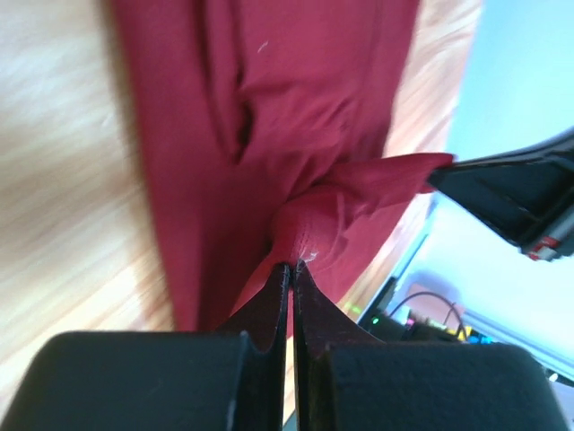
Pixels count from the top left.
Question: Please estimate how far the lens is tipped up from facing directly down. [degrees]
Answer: roughly 60 degrees

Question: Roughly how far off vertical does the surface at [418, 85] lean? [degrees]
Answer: roughly 90 degrees

